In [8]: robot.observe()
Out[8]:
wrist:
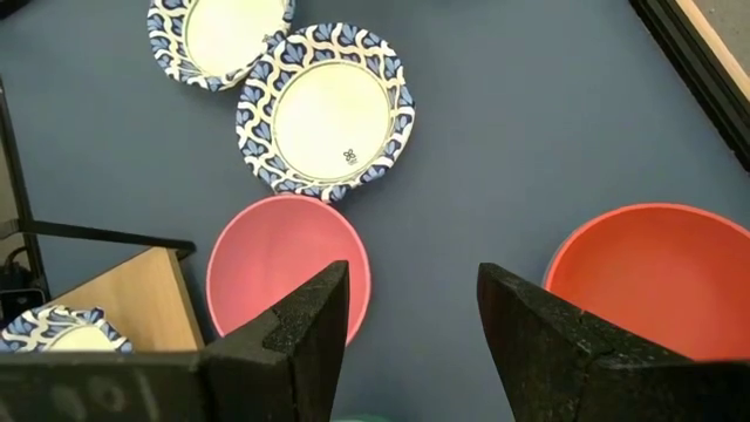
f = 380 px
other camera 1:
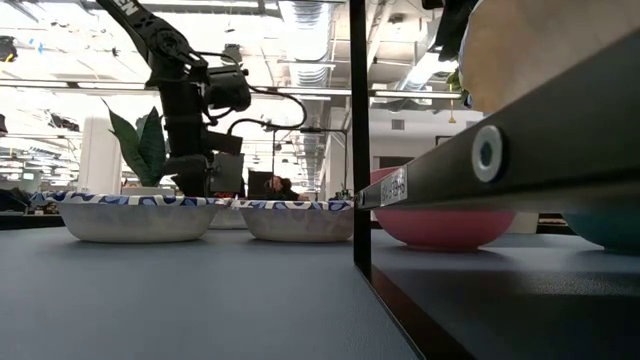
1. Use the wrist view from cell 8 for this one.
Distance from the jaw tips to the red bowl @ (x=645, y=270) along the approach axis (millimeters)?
173
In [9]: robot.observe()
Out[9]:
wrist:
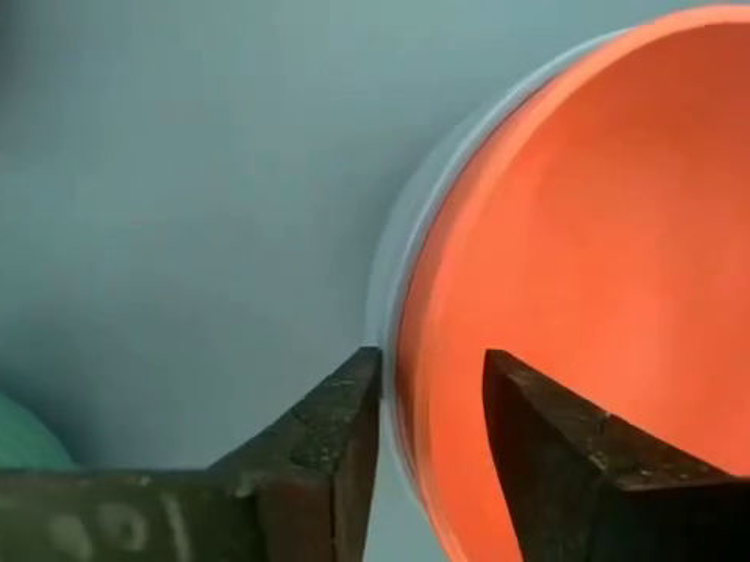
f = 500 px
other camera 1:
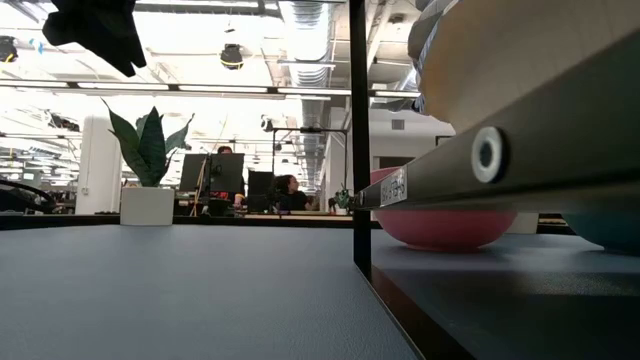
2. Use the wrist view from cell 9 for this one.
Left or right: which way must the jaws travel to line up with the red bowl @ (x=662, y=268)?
right
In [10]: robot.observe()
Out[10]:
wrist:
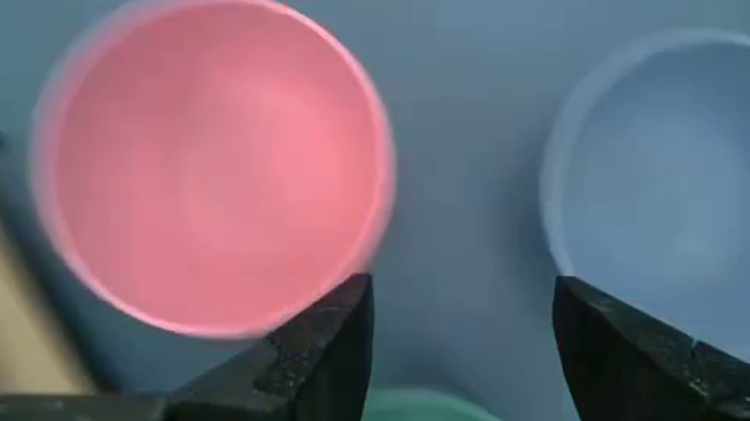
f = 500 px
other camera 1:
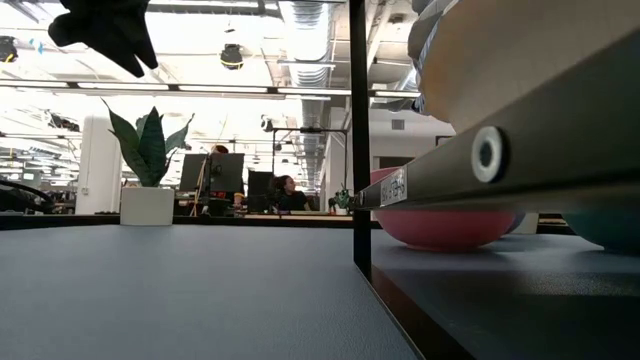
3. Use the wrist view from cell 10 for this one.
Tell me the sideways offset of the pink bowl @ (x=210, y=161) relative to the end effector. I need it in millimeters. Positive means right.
-124
